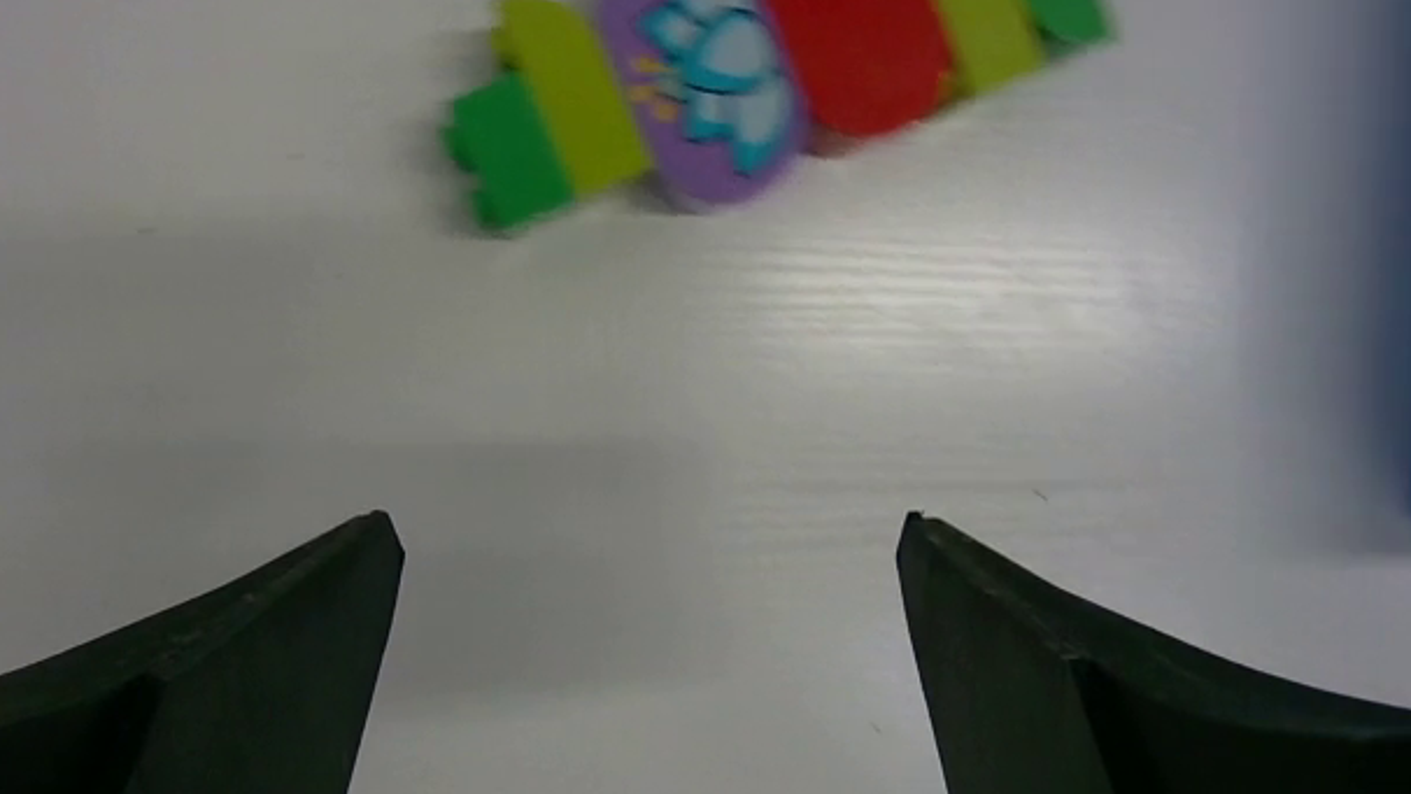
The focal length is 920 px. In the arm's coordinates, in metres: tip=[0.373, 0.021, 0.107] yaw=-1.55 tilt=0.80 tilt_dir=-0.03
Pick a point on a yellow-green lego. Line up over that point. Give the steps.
Yellow-green lego: at (541, 38)
Where the gripper would land: (640, 464)
Gap right in the picture ≈ -0.022 m
Gap up in the picture ≈ 0.101 m
Picture right, in the arm's axes = (cos(yaw), sin(yaw)) = (cos(-1.55), sin(-1.55)) = (0.021, -1.000)
Picture up, in the arm's axes = (-sin(yaw), cos(yaw)) = (1.000, 0.021)
Move = gap right × picture right + gap up × picture up = -0.022 × (0.021, -1.000) + 0.101 × (1.000, 0.021) = (0.101, 0.024) m
Target = tip + move = (0.373, 0.021) + (0.101, 0.024) = (0.474, 0.045) m
Length of the move = √(0.101² + 0.024²) = 0.104 m
Lined up before moving (within 0.02 m)? 0.104 ≥ 0.02, so no
